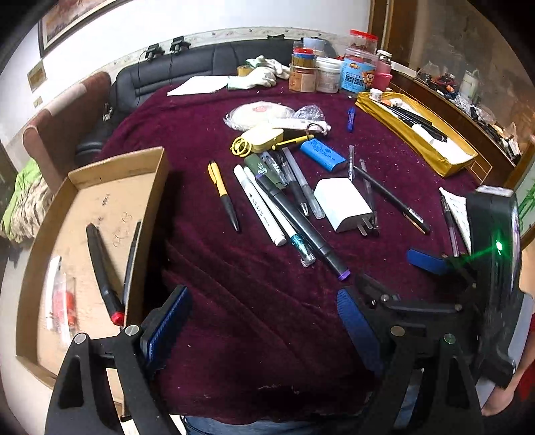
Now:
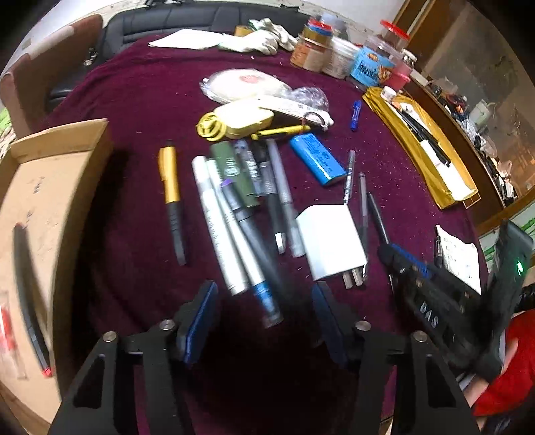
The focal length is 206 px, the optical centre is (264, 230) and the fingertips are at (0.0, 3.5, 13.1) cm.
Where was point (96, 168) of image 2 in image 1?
[161, 180]
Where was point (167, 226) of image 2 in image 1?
[223, 209]
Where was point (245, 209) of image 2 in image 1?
[276, 189]
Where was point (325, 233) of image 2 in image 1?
[334, 194]
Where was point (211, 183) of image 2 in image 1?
[249, 180]
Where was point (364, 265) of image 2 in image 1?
[373, 219]
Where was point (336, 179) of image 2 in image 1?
[340, 166]
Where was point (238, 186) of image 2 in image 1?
[269, 178]
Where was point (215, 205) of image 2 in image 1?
[255, 192]
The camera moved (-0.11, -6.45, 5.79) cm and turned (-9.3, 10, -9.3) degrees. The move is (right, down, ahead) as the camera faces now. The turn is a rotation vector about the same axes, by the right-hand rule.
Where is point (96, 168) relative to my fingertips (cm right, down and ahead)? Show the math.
Same point in image 1: (161, 180)
Lens distortion: too large to triangulate
Depth ≈ 12.9 cm
Right of the camera ≈ -14.7 cm
Down from the camera ≈ -5.5 cm
Offset = (right, down, depth) − fingertips = (-14.7, -5.5, 12.9) − (0.0, 3.5, 13.1) = (-14.7, -9.0, -0.2) cm
Between the fingers? no
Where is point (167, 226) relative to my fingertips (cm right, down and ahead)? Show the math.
Same point in image 1: (223, 209)
Lens distortion: small
Without the rotation = (223, 209) rotated by (9.3, -10, 9.3) degrees = (189, 162)
Disparity in y = 162 − 226 = -64 px
Pixels from centre = 162 − 230 = -68 px
Depth = (focal length × move down − pixels from centre × move ahead) ÷ disparity = (206 × (-6.45) − (-68) × 5.79) ÷ (-64) = (-1328.7 − (-393.72)) ÷ (-64) = -934.98 ÷ (-64) = 14.6 cm
Right of the camera ≈ -7.5 cm
Down from the camera ≈ -0.3 cm
Offset = (right, down, depth) − fingertips = (-7.5, -0.3, 14.6) − (0.0, 3.5, 13.1) = (-7.5, -3.8, 1.5) cm
Between the fingers? no
